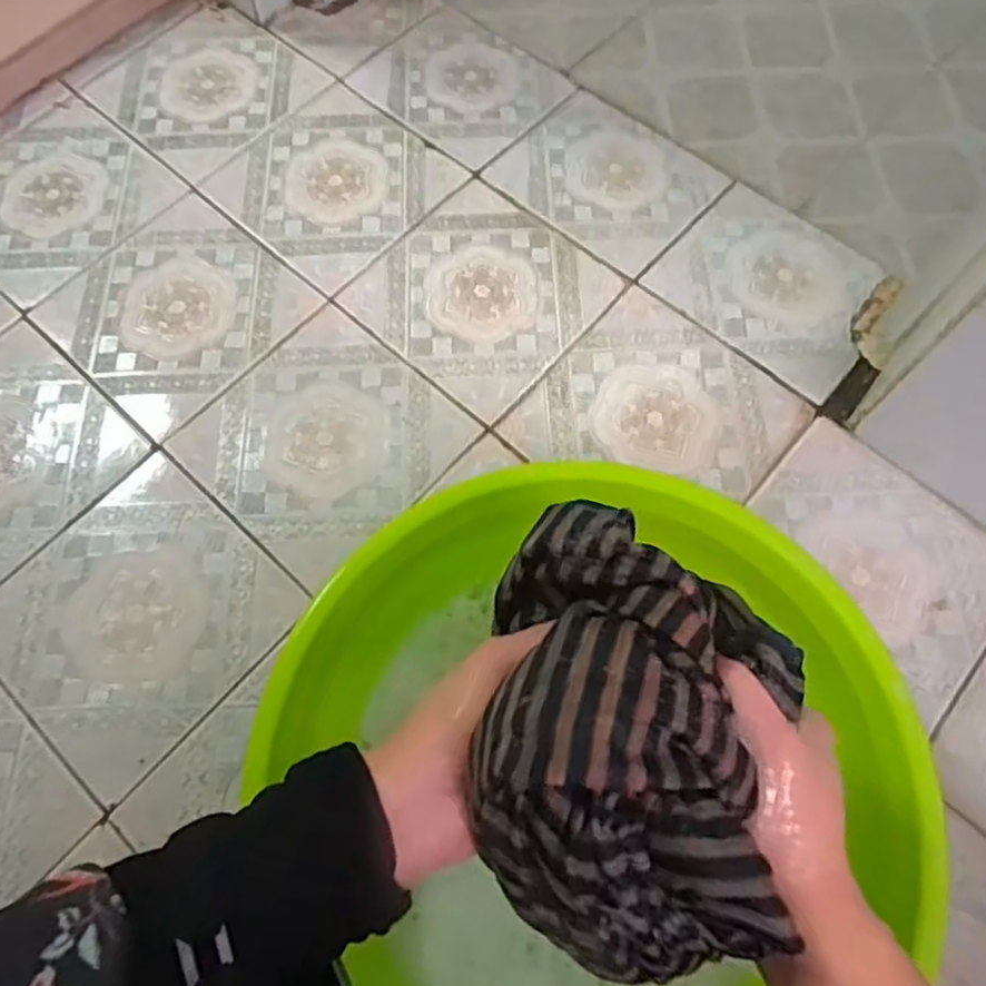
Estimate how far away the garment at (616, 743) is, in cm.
27.6
